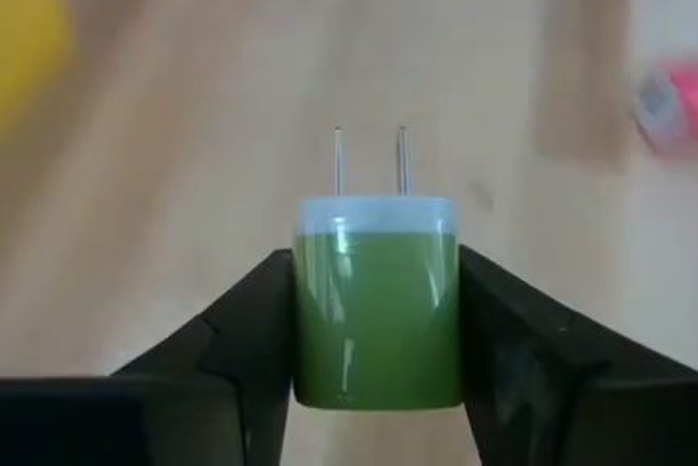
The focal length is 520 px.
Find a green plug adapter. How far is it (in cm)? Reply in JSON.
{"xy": [379, 312], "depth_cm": 8.1}
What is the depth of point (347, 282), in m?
0.082
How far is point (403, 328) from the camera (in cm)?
8.1
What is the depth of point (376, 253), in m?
0.083
